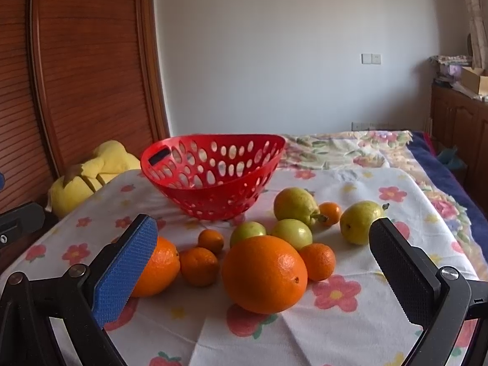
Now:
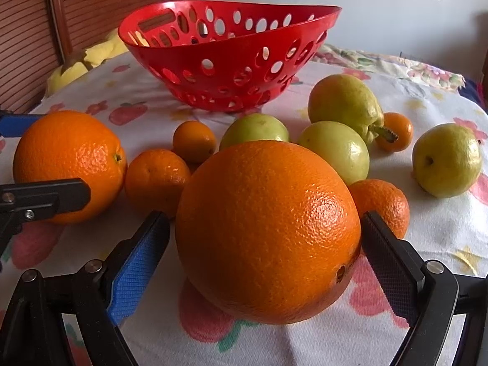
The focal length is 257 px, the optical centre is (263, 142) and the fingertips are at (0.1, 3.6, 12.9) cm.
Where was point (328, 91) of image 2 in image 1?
[283, 201]
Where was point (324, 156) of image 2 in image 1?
[284, 238]
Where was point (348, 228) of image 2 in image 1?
[298, 264]
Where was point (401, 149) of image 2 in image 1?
[335, 222]
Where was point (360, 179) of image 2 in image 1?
[307, 244]
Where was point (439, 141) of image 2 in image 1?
[351, 214]
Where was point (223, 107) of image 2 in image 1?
[220, 217]
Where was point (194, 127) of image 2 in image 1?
[210, 233]
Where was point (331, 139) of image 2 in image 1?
[287, 228]
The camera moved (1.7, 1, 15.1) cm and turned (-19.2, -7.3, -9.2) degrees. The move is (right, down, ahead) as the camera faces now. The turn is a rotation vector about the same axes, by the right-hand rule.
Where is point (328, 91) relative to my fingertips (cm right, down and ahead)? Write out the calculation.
Match in image 1: (283, 201)
Lens distortion: too large to triangulate
Depth ≈ 19.4 cm
Right of the camera ≈ 5.1 cm
Down from the camera ≈ -4.0 cm
From the fingertips = (right, down, depth) - fingertips = (5.1, -4.0, 19.4) - (0.1, 3.6, 12.9) = (5.0, -7.6, 6.5) cm
Between the fingers? no
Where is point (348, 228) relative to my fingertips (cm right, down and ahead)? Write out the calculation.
Match in image 1: (298, 264)
Lens distortion: too large to triangulate
Depth ≈ 8.8 cm
Right of the camera ≈ 3.2 cm
Down from the camera ≈ 3.2 cm
From the fingertips = (right, down, depth) - fingertips = (3.2, 3.2, 8.8) - (0.1, 3.6, 12.9) = (3.1, -0.4, -4.1) cm
Between the fingers? maybe
